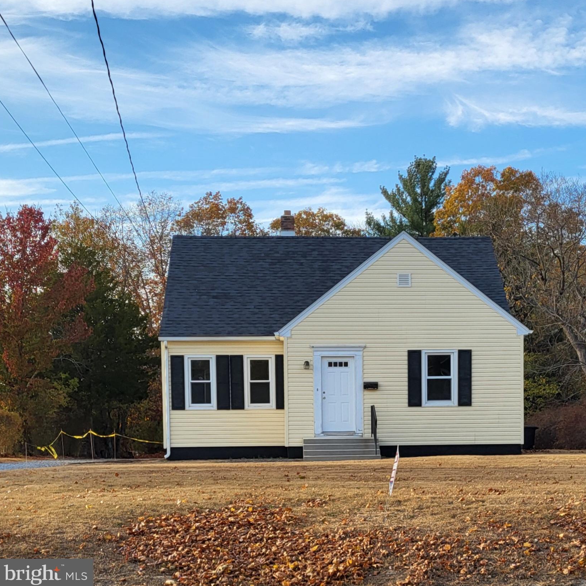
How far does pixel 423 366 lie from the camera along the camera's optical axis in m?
19.0

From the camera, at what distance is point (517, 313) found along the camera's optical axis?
30606 millimetres

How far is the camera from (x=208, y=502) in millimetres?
9948

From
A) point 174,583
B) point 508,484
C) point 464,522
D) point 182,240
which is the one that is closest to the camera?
point 174,583

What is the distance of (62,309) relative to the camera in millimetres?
22720

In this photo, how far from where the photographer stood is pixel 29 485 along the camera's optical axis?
12425 mm

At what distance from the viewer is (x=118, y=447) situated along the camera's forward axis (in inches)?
1156

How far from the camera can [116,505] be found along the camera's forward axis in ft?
31.6

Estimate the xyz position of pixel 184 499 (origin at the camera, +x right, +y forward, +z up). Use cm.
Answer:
(-151, 1007, -288)

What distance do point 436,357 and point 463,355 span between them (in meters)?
0.69

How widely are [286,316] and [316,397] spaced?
248 cm

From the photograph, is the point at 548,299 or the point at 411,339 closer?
the point at 411,339

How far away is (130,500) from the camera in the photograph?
10089mm

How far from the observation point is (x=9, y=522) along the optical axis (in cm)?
867

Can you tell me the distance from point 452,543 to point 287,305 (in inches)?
501

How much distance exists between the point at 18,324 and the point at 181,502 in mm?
13579

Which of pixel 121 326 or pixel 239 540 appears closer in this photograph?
pixel 239 540

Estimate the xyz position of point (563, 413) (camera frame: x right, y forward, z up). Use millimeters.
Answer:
(9489, 25350, -4223)

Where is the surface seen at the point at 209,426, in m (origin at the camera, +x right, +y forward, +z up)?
(-2.20, 19.10, -3.53)

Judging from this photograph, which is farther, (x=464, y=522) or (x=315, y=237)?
(x=315, y=237)

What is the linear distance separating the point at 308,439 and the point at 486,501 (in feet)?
30.2

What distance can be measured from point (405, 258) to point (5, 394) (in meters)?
12.6

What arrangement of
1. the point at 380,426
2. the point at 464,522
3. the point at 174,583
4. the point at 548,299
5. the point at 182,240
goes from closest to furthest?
the point at 174,583
the point at 464,522
the point at 380,426
the point at 182,240
the point at 548,299
